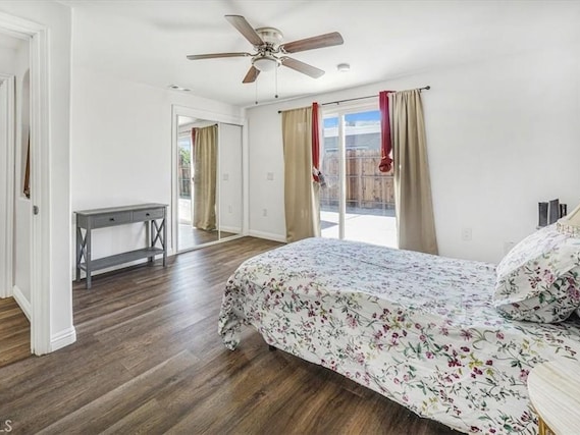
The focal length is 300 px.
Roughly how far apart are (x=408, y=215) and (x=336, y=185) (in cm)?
119

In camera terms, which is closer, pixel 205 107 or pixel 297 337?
pixel 297 337

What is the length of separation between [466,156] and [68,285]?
406cm

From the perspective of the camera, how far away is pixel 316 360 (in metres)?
1.76

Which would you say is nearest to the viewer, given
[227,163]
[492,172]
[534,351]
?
[534,351]

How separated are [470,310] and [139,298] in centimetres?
275

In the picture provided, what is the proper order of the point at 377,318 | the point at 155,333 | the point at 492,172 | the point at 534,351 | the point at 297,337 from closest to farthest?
the point at 534,351
the point at 377,318
the point at 297,337
the point at 155,333
the point at 492,172

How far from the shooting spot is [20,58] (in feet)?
8.32

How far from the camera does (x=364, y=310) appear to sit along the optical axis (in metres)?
1.57

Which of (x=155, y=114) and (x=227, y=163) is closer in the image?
(x=155, y=114)

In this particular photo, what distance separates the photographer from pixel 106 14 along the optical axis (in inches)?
86.9

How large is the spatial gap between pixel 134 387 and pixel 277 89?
3864mm

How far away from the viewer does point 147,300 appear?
2865 mm

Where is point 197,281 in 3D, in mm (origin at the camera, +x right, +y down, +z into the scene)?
(-1060, 730, 3377)

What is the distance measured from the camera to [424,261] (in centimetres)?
221

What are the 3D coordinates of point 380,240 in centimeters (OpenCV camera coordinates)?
(128, 34, 436)

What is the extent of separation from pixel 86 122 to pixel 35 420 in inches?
119

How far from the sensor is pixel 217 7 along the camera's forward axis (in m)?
2.14

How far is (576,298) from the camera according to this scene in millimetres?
1216

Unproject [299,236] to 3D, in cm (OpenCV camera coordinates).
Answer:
(14, 32, 491)

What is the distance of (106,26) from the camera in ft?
7.84

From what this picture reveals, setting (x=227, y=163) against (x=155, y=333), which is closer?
(x=155, y=333)

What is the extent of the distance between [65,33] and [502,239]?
4.37 metres
